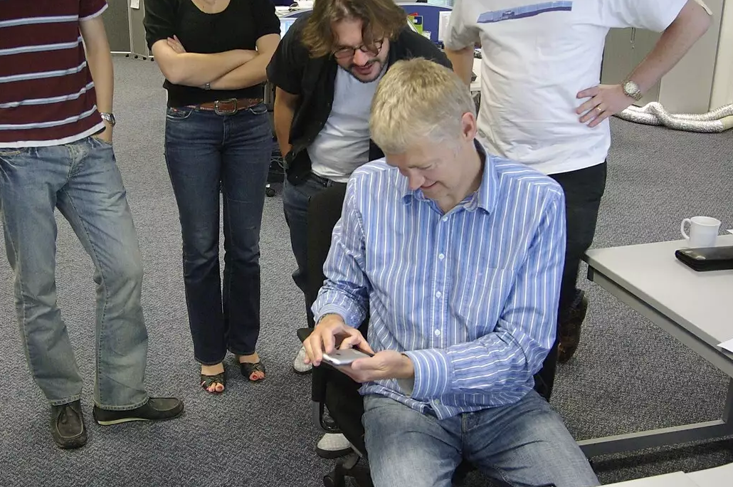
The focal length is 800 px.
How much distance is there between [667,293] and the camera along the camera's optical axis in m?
1.94

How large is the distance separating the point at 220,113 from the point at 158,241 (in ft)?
6.19

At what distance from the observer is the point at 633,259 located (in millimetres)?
2136

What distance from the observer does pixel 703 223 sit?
2.17 metres

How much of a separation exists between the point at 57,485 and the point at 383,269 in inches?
47.0

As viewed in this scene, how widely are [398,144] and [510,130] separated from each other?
2.73 ft

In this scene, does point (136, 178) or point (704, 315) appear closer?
point (704, 315)

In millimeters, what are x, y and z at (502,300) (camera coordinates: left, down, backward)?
(-267, 113, -1628)

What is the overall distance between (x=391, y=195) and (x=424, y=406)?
1.44ft

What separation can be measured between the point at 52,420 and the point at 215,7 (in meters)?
1.32

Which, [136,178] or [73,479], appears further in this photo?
[136,178]

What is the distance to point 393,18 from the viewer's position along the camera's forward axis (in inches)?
81.2

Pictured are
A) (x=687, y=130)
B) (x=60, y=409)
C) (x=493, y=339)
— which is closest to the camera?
(x=493, y=339)

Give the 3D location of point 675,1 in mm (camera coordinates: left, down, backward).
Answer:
(-836, -660, -2260)

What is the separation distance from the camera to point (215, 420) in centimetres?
252

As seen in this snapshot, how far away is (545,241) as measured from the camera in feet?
5.34

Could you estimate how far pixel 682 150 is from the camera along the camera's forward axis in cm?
614

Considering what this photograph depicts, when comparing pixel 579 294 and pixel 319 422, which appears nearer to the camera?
pixel 319 422

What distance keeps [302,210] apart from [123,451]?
0.89 metres

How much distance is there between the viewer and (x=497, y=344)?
160 centimetres

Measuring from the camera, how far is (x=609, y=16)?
7.32 ft

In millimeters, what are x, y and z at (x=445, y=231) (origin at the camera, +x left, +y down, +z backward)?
(-157, -24, -1632)

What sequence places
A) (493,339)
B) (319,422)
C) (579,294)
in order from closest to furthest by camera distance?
1. (493,339)
2. (319,422)
3. (579,294)
